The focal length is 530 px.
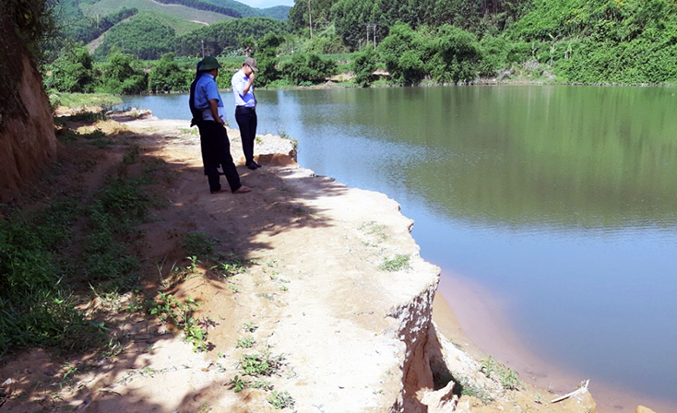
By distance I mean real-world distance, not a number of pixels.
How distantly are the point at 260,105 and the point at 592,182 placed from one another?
2096 centimetres

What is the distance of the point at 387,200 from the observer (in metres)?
6.52

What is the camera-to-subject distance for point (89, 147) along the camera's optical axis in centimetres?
791

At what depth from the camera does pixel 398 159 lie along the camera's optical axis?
14.7 metres

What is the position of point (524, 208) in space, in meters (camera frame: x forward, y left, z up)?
(10.55, -3.70, -0.05)

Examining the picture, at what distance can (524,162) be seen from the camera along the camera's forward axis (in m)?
14.2

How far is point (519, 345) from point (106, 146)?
6671 mm

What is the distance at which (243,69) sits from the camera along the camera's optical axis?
7086 millimetres

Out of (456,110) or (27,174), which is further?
(456,110)

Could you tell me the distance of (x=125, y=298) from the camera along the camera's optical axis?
140 inches

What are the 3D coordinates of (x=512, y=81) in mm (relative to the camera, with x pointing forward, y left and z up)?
(44750, -14678, 10551)

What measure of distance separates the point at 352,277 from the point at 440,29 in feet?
178

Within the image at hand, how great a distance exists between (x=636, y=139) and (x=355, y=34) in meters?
56.5

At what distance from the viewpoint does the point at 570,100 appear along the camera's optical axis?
29734mm

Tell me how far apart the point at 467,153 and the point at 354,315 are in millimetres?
12512

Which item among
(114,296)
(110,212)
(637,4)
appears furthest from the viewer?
(637,4)

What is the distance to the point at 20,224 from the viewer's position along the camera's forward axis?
4.34 m

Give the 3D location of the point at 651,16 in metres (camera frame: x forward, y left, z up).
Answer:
(39.78, -23.50, 14.29)

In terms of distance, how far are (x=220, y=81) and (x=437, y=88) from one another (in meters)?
21.1

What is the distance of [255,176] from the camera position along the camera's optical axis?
7246 millimetres

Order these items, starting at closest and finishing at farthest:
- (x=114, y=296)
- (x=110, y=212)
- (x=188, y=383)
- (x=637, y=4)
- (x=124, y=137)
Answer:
(x=188, y=383) → (x=114, y=296) → (x=110, y=212) → (x=124, y=137) → (x=637, y=4)

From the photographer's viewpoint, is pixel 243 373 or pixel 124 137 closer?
pixel 243 373
